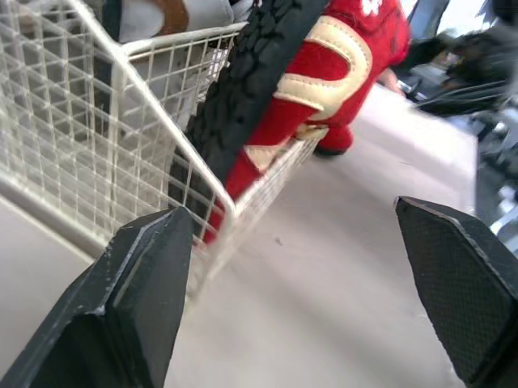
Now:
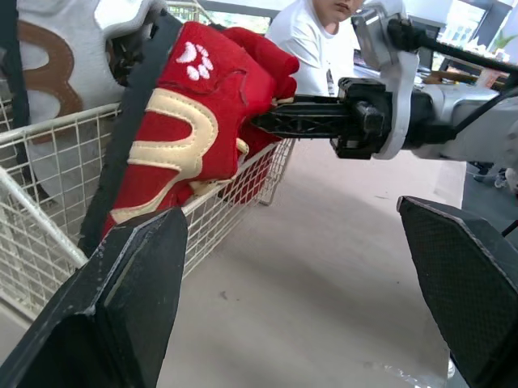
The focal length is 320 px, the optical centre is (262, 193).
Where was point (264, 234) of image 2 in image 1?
[306, 186]
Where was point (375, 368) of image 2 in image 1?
[420, 316]
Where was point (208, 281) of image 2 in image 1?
[262, 227]
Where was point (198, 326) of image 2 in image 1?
[260, 268]
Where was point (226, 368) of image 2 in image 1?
[292, 308]
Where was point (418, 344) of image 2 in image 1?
hidden
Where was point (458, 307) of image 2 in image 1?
on the gripper
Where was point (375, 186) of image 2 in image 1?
[399, 151]
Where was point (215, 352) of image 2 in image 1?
[280, 292]
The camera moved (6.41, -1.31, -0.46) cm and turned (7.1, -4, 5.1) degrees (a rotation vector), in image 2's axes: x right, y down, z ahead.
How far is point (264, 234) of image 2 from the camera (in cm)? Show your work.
Match in image 1: (306, 186)
Lens distortion: small
Corrected for the turn = (306, 186) rotated by (-7.1, 4, -5.1) degrees = (330, 221)
Disparity in x = 330 - 264 = 66 px
Pixels from centre = 330 - 262 = 68 px
Depth = (focal length * move right - pixels from centre * move ahead) / disparity = (320 * 6.41 - 68 * (-0.46)) / 66 = (2051.2 - (-31.28)) / 66 = 2082.48 / 66 = 31.6 cm
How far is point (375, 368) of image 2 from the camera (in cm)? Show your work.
Match in image 1: (420, 316)
Lens distortion: small
Corrected for the turn = (420, 316) rotated by (-7.1, 4, -5.1) degrees = (472, 353)
Disparity in x = 472 - 375 = 97 px
Pixels from centre = 472 - 262 = 210 px
Depth = (focal length * move right - pixels from centre * move ahead) / disparity = (320 * 6.41 - 210 * (-0.46)) / 97 = (2051.2 - (-96.6)) / 97 = 2147.8 / 97 = 22.1 cm
